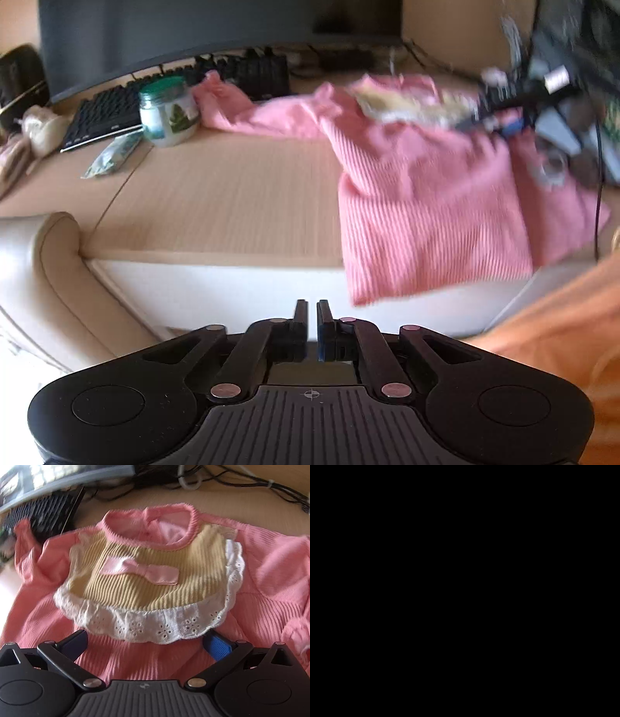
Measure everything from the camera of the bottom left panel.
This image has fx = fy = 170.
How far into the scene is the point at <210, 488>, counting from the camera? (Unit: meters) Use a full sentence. Measured from the camera, the point at <210, 488> is 0.290 m away.
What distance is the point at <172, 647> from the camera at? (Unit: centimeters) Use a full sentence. The distance from the camera to the point at <172, 647> is 13.6 cm.
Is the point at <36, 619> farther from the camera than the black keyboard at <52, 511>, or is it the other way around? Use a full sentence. Of the point at <36, 619> and the black keyboard at <52, 511>, the one with the larger depth is the black keyboard at <52, 511>.
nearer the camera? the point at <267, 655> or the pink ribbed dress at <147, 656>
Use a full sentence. Comparing the point at <267, 655> and the pink ribbed dress at <147, 656>, the smaller distance from the camera belongs to the point at <267, 655>.
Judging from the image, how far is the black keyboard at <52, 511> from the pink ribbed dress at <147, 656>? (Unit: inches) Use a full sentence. The black keyboard at <52, 511> and the pink ribbed dress at <147, 656> sit about 14.3 in from each other.
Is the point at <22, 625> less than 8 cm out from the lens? no
